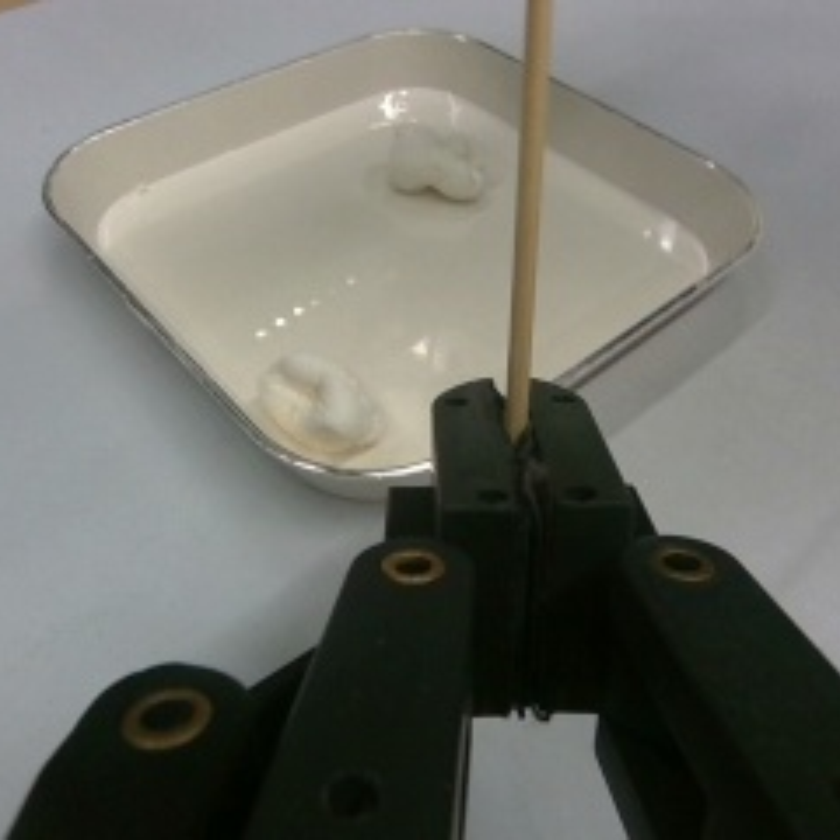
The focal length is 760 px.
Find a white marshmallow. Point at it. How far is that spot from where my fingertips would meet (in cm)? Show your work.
Where the fingertips would meet: at (499, 464), depth: about 11.2 cm
White marshmallow: at (432, 162), depth: about 21.5 cm
Forward = object depth - fingertip depth = 21.5 - 11.2 = 10.3 cm
Right of the fingertips: about -0.9 cm
Down from the fingertips: about -8.0 cm
Total distance = sqrt(forward^2 + right^2 + down^2) = sqrt(10.3^2 + (-0.9)^2 + (-8.0)^2) = 13.1 cm
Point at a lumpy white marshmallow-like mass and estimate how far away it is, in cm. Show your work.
Location: (320, 407)
Edge pixels: (277, 363), (361, 447)
Size in the image = sqrt((361 - 277)^2 + (447 - 363)^2) = 119 px
True size: about 2.5 cm
Depth = focal length * true size / size in the image = 760 * 2.5 / 119 = 16.0 cm
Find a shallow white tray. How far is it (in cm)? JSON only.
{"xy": [246, 229], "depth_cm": 21.3}
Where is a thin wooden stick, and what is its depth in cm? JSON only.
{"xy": [519, 418], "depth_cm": 9.6}
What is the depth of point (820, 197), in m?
0.234
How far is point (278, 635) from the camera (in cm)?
14.0
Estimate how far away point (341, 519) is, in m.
0.156
